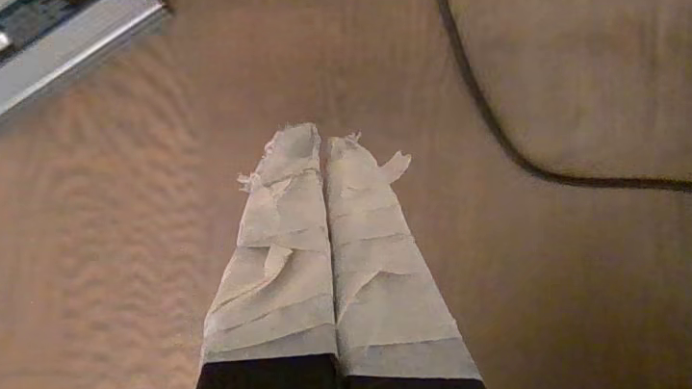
Query: Check whether the distance from the camera to the point at x=612, y=171 exceeds 31 cm. Reply YES or NO.
Result: YES
Query: From the point at x=690, y=205, how far is the point at x=218, y=104?
Result: 42.9 cm
Query: Judging from the image, how far is the point at x=501, y=4 from the point at x=117, y=5?
Result: 32.6 cm
Query: What distance is the point at x=218, y=104 from the camera at?
Result: 54.7 cm
